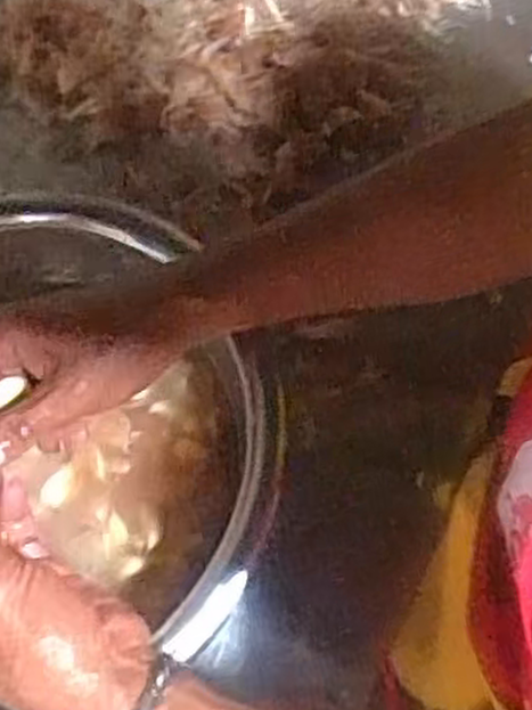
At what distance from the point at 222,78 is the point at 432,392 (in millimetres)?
273

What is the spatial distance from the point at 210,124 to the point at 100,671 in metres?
0.392

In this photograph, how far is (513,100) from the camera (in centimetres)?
65.7

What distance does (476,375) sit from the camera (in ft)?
1.935

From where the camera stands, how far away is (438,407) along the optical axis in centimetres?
59.4

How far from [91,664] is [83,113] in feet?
1.369

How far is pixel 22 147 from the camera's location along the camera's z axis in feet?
2.180

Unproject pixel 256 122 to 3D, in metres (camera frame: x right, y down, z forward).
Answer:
(-0.006, -0.171, 0.639)

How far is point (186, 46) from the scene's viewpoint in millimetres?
643

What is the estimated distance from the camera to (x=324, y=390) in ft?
1.952

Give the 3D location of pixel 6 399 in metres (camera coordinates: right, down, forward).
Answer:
(-0.130, 0.021, 0.463)

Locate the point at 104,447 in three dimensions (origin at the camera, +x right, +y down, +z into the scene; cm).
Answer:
(-9.5, 5.2, 54.2)

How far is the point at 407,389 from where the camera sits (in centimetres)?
59.5

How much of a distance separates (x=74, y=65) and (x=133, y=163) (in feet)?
0.307

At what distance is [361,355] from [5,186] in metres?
0.288

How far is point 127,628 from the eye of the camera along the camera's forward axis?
1.373 ft

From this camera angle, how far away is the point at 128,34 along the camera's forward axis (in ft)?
2.140
